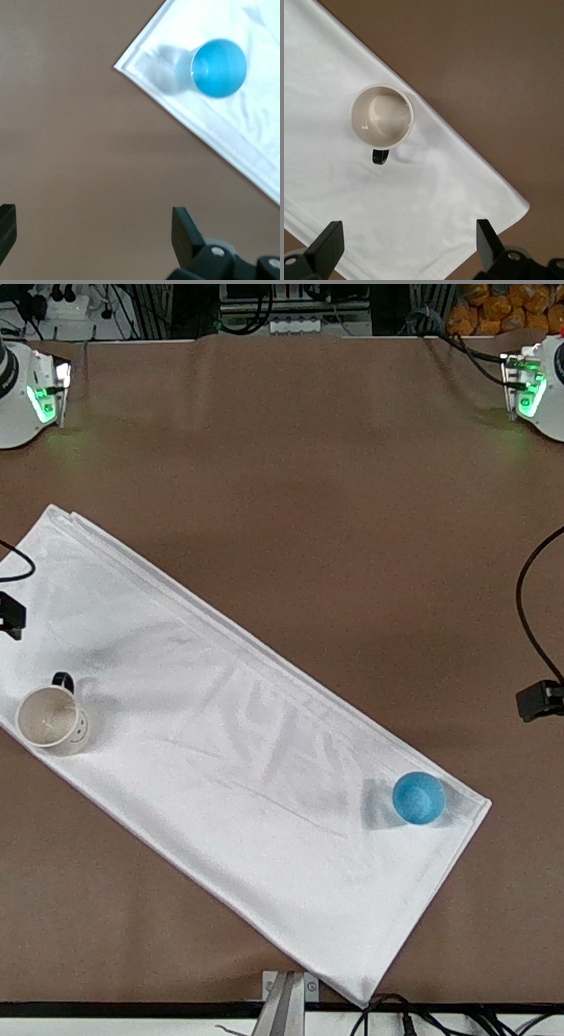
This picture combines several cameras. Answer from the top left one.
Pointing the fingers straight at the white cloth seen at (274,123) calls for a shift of 28.3 centimetres right and 2.9 centimetres up.
